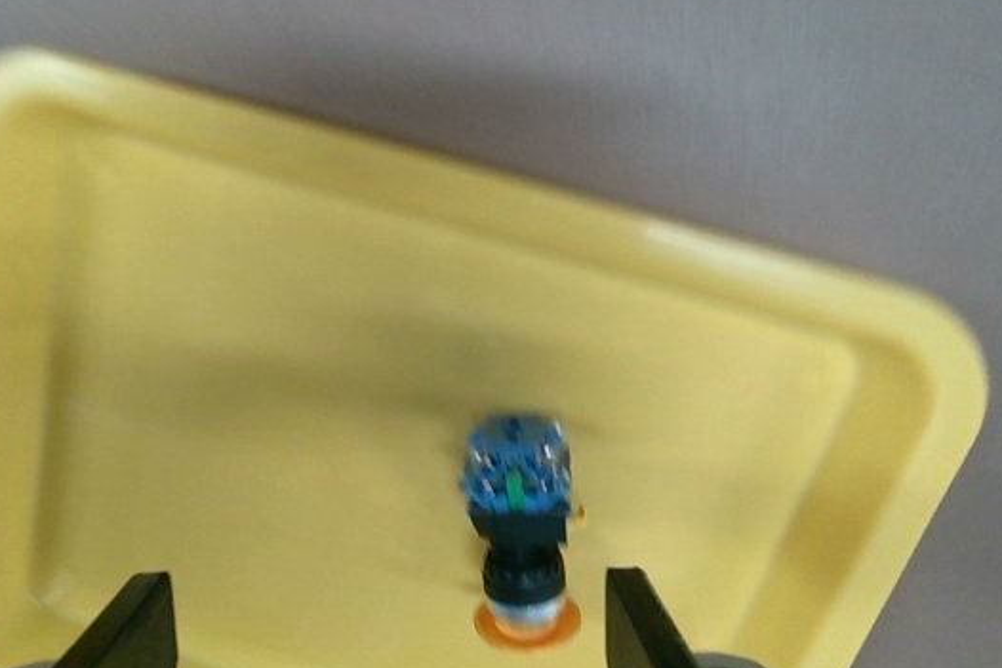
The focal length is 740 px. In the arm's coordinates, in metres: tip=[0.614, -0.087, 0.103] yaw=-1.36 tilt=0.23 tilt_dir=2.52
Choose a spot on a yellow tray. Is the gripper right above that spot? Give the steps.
Yellow tray: at (233, 322)
Spot straight below the gripper: (457, 399)
Gap right in the image ≈ -0.083 m
Gap up in the image ≈ 0.027 m
Image right, in the arm's axes = (cos(yaw), sin(yaw)) = (cos(-1.36), sin(-1.36)) = (0.209, -0.978)
Image up, in the arm's axes = (-sin(yaw), cos(yaw)) = (0.978, 0.209)
Move = gap right * image right + gap up * image up = -0.083 * (0.209, -0.978) + 0.027 * (0.978, 0.209) = (0.009, 0.087) m
Target = tip + move = (0.614, -0.087) + (0.009, 0.087) = (0.623, 0.000) m
Length of the move = sqrt(0.009^2 + 0.087^2) = 0.087 m
Lined up (within 0.02 m)? 0.087 >= 0.02, so no
